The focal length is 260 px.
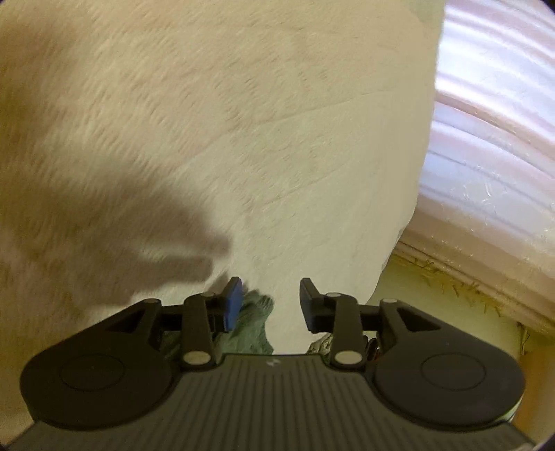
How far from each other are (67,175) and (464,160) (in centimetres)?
144.3

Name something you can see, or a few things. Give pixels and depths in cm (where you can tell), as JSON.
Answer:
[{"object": "grey-green cloth", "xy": [252, 330]}, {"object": "pink curtain", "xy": [493, 139]}, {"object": "yellowish floor strip", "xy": [451, 312], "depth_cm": 162.7}, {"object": "cream bedspread", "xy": [243, 139], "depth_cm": 16.1}]

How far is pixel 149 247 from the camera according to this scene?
5.19 inches

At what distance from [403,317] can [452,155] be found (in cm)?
135.3

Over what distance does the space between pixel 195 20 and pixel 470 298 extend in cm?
237.8

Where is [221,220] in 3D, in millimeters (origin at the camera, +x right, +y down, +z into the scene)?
(-40, -3, 176)

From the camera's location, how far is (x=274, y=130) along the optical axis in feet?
0.601

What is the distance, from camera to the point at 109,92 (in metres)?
0.080

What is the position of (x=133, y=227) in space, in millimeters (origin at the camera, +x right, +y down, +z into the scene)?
(-75, 2, 118)

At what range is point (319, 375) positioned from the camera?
5.6 cm

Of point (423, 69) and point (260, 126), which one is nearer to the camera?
point (260, 126)

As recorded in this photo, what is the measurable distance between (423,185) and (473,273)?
0.802 metres

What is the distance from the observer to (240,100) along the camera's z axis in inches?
5.65

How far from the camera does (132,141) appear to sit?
10.0cm

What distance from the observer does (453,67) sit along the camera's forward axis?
898 mm

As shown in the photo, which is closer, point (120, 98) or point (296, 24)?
point (120, 98)

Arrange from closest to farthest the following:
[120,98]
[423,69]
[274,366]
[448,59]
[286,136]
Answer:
[274,366] < [120,98] < [286,136] < [423,69] < [448,59]

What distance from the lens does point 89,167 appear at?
0.087 m
